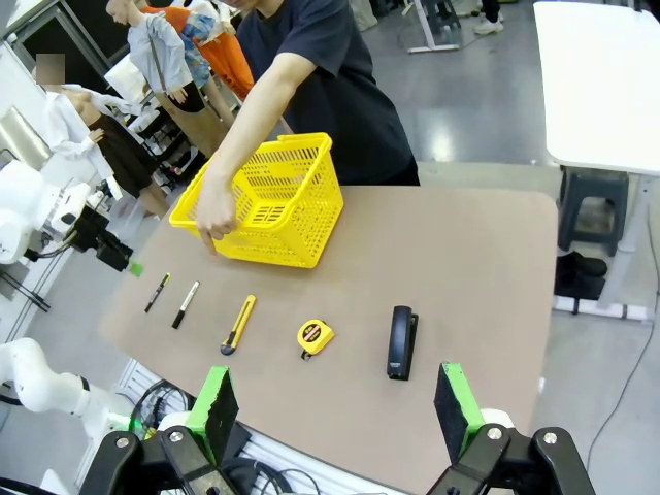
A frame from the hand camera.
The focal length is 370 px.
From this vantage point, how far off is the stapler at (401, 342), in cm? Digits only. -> 57.4
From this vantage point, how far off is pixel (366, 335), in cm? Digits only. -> 65.7
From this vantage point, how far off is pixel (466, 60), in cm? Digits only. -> 274.6
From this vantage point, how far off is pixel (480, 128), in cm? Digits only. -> 219.7
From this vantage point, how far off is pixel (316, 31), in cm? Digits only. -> 65.6
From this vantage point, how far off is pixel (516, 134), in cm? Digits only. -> 204.6
